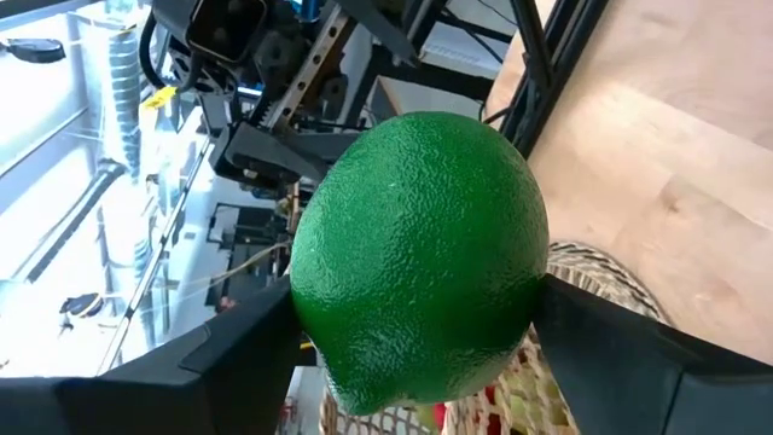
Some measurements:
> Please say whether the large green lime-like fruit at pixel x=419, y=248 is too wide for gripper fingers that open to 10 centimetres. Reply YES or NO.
NO
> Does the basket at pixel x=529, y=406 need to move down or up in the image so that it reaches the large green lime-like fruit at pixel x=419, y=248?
up
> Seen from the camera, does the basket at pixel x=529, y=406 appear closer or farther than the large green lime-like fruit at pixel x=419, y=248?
farther
